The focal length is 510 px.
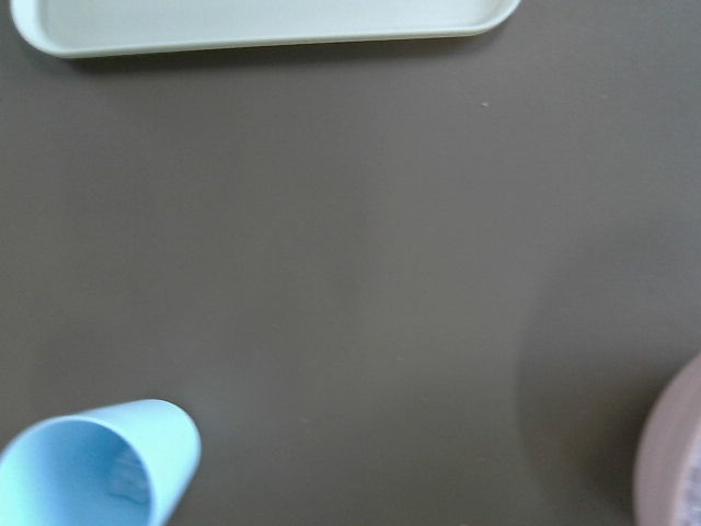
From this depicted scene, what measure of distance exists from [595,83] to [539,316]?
0.143 metres

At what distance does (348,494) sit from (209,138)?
8.97 inches

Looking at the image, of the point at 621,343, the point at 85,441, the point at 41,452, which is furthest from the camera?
the point at 621,343

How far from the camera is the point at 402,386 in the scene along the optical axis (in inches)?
11.71

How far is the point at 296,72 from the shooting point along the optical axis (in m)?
0.309

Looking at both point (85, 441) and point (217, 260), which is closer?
point (85, 441)

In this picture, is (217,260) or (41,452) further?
(217,260)

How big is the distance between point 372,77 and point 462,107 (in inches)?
2.25

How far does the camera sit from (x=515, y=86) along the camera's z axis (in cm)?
30.3

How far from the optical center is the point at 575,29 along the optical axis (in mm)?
304

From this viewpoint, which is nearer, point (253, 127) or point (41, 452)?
point (41, 452)

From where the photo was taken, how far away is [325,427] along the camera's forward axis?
298 millimetres

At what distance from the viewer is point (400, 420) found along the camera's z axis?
0.972 feet

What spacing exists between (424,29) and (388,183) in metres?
0.093

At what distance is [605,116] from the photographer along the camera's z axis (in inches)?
11.83

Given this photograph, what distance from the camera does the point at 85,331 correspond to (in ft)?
1.003

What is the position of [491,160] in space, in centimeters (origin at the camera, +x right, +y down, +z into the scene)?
(8.3, -6.0, 30.2)

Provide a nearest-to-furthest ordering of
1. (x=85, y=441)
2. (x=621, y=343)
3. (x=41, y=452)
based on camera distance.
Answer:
(x=41, y=452)
(x=85, y=441)
(x=621, y=343)

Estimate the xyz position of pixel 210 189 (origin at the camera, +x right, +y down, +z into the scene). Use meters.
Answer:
(-0.086, -0.044, 0.307)

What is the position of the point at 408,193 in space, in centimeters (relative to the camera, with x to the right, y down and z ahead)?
(3.4, -4.1, 30.3)

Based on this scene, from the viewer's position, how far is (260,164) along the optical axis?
30.7cm

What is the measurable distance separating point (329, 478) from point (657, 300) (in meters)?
0.218

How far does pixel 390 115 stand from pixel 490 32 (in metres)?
0.078
